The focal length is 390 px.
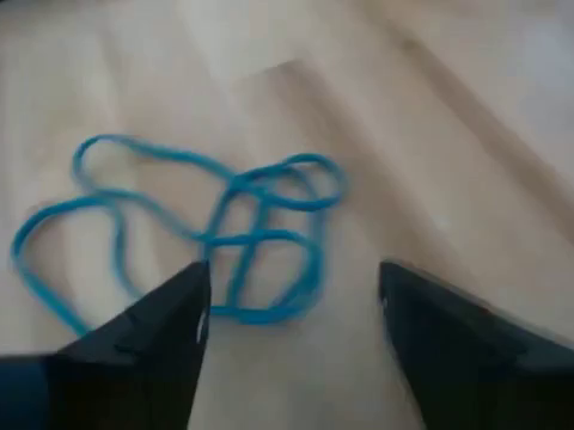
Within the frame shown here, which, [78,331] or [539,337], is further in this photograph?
[78,331]

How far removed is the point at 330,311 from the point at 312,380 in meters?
0.020

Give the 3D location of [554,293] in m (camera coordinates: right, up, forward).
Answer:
(0.075, -0.022, 0.112)

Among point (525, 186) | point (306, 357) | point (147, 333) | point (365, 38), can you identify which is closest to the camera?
point (147, 333)

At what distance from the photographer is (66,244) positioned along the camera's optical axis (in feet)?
0.439

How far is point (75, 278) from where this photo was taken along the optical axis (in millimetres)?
127

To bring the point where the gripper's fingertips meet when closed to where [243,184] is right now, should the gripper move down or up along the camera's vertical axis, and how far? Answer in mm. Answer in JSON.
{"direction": "up", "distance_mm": 29}

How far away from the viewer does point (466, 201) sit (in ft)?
0.422

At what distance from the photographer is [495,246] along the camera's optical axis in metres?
0.120

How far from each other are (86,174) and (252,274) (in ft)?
0.264

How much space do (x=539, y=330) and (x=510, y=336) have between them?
0.168 feet

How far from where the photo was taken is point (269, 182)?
0.454 feet

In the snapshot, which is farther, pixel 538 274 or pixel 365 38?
pixel 365 38

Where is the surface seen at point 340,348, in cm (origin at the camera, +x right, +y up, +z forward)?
(1.5, -3.7, 11.0)

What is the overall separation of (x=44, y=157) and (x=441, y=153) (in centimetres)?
15.6

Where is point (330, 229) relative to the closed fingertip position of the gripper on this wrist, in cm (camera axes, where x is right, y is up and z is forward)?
(0.9, 1.3, 1.8)

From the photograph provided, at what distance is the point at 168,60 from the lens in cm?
17.8

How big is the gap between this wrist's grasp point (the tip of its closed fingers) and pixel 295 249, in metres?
0.017

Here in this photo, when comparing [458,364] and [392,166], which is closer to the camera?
[458,364]

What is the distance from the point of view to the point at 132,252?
5.11 inches

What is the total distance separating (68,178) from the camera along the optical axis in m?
0.148

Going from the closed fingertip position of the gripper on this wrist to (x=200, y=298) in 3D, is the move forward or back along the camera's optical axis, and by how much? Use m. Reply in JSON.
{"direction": "back", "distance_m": 0.025}

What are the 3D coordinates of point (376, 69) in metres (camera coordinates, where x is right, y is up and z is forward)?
(0.037, 0.060, 0.162)

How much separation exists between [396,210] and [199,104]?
0.091 metres

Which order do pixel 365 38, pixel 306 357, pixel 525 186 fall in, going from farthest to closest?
pixel 365 38 > pixel 525 186 > pixel 306 357

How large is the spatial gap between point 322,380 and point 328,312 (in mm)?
19

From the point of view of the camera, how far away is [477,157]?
13.7cm
